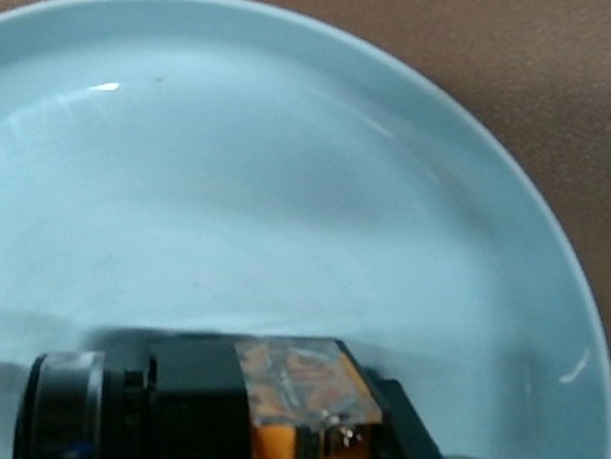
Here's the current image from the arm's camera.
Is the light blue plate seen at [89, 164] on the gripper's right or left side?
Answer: left
